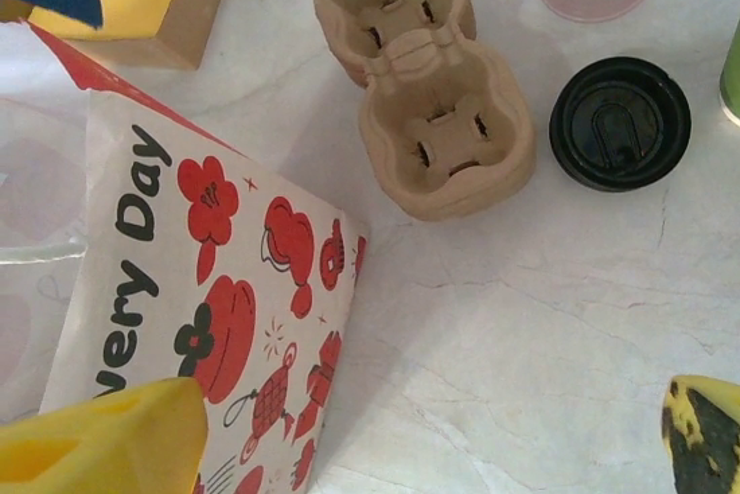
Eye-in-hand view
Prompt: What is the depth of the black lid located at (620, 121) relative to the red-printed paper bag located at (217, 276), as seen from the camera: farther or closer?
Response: farther

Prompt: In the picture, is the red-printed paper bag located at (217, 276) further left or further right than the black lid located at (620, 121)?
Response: left

